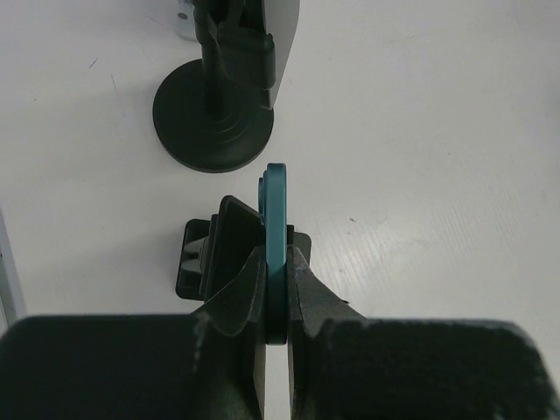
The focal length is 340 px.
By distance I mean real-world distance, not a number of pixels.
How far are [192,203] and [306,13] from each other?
0.785ft

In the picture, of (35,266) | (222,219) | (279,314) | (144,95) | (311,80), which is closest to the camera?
(279,314)

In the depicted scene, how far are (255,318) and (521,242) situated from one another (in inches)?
15.13

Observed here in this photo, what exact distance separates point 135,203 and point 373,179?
0.227 metres

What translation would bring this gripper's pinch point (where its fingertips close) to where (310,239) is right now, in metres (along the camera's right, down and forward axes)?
(0.027, 0.005, 0.166)

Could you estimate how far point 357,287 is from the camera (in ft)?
1.058

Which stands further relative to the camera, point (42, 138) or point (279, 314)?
point (42, 138)

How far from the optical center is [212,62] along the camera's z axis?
24.2 cm

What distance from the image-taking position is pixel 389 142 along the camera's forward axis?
0.355 metres

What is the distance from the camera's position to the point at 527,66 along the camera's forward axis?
0.403 m

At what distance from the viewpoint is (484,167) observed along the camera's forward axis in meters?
0.368

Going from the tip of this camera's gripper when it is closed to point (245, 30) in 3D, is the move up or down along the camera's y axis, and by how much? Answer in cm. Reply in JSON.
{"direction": "up", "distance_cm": 9.4}

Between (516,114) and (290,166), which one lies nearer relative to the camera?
(290,166)

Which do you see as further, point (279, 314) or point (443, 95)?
point (443, 95)

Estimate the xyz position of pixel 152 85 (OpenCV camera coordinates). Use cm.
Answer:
(-12.3, -12.4, 32.4)

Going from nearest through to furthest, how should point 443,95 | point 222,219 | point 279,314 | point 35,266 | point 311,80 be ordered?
point 279,314 < point 222,219 < point 35,266 < point 311,80 < point 443,95

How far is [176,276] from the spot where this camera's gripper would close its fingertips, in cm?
17.8

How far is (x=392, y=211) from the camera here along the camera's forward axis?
0.342 meters

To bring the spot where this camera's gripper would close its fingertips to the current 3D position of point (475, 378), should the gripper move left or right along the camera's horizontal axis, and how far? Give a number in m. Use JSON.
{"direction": "right", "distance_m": 0.019}

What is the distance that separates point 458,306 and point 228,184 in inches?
9.95

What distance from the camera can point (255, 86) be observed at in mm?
168

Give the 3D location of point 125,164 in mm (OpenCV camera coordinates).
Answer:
(-141, -46, 308)

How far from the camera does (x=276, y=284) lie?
0.118 meters

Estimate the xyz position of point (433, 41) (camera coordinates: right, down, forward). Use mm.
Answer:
(172, -198, 387)

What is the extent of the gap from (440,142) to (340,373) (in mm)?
382

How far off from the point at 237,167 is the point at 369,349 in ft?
0.977

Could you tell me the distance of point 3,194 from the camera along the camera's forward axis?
28.8cm
